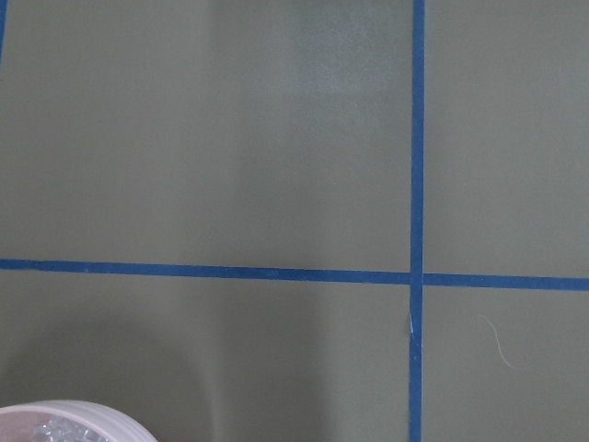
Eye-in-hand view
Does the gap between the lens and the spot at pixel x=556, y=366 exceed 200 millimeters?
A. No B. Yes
B

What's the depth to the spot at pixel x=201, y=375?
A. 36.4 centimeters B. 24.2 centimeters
A

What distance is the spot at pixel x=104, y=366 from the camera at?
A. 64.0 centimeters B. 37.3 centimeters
B

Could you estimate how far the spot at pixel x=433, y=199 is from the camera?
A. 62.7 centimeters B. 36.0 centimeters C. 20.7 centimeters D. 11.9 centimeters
B

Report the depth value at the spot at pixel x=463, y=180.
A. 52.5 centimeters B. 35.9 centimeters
B

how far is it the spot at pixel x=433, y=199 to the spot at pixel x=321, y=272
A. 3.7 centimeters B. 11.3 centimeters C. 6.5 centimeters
B

